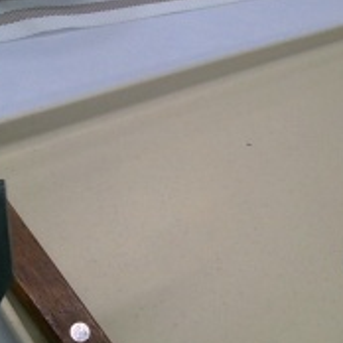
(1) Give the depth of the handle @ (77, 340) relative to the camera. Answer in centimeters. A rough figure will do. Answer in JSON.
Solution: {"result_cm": 12}
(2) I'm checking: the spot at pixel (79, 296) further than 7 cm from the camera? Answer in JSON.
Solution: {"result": true}
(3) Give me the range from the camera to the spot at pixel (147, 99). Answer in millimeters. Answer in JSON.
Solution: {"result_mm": 220}
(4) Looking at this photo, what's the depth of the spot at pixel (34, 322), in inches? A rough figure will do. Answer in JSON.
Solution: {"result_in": 5}
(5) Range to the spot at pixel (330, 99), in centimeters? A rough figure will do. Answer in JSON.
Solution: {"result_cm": 28}
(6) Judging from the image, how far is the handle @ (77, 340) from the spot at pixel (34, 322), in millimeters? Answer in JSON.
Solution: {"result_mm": 16}
